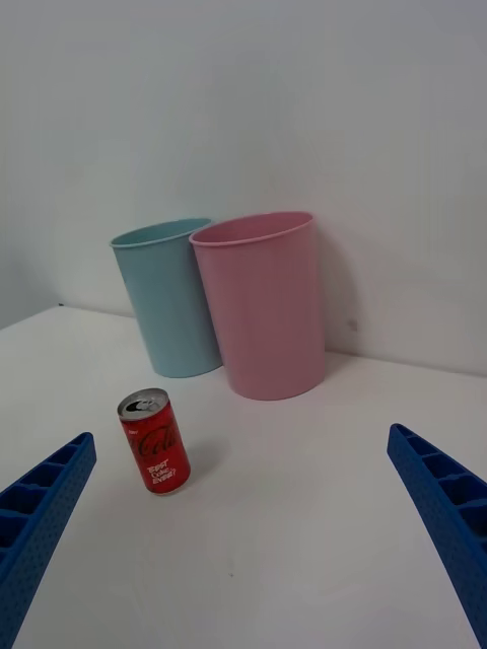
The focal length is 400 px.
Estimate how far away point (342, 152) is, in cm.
49.5
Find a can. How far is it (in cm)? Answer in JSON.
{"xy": [155, 440], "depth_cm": 39.2}
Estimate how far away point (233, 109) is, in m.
0.552
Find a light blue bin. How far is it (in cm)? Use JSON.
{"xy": [169, 297], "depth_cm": 58.5}
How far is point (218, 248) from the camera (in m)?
0.461
